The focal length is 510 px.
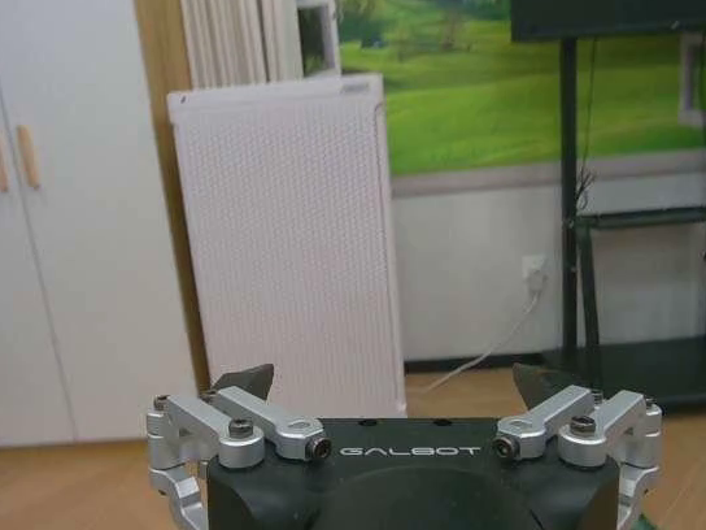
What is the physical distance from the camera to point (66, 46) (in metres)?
1.322

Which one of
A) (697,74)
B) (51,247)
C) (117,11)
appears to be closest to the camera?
(117,11)

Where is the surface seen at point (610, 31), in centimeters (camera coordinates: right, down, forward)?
(75.4, -68.1, 145.5)

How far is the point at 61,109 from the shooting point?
4.464ft

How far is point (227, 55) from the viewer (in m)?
1.628

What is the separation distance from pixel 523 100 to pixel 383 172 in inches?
29.88

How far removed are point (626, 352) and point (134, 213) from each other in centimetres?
169.4

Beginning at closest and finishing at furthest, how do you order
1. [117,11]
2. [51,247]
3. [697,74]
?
[117,11]
[51,247]
[697,74]

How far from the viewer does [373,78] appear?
4.099 feet

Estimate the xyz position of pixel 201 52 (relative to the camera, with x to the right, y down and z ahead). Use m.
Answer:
(-0.480, -0.676, 1.630)

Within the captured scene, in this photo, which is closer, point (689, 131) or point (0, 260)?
point (0, 260)

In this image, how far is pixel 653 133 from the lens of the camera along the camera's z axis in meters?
1.752

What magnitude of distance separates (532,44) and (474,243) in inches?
28.12

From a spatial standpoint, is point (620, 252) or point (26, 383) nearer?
point (26, 383)

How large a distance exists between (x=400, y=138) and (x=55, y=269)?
3.826 feet

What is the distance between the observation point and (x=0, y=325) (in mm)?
1518

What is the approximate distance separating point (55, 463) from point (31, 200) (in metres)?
0.826

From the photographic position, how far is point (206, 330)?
1.464m

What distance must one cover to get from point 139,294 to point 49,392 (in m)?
0.440

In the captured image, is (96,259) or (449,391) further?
(449,391)

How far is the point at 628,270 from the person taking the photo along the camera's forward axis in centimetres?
187.6

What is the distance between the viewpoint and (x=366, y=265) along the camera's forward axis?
139.0 cm

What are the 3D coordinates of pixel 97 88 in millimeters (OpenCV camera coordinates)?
(-666, -460, 1344)
